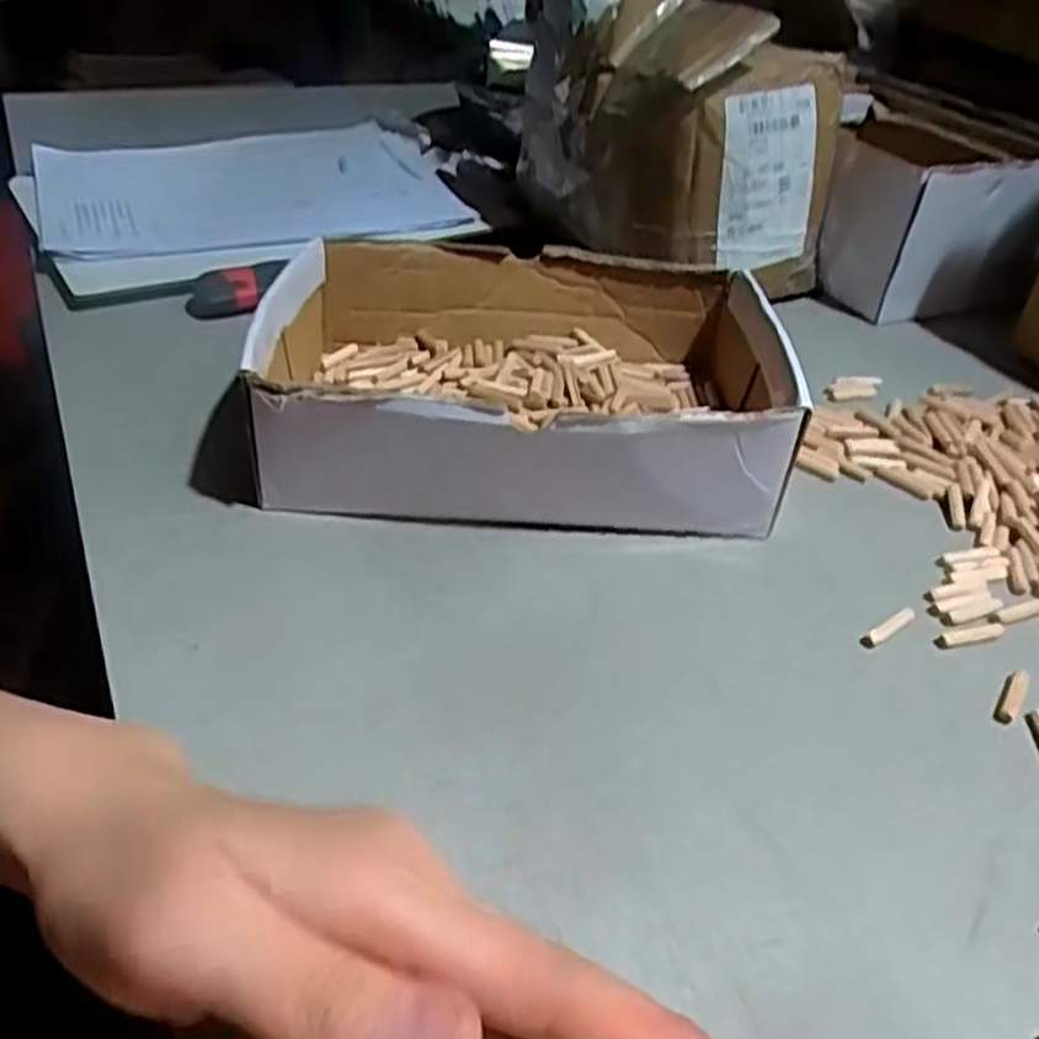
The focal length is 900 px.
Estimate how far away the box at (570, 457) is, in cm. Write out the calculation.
Edge pixels: (240, 371), (811, 403)
Physical size ≈ 27.6 cm
Size in pixels = √((811 − 240)² + (403 − 371)²) = 572 px
Distance from the camera = focal length × physical size / size in pixels = 900 × 27.6 / 572 = 43.4 cm
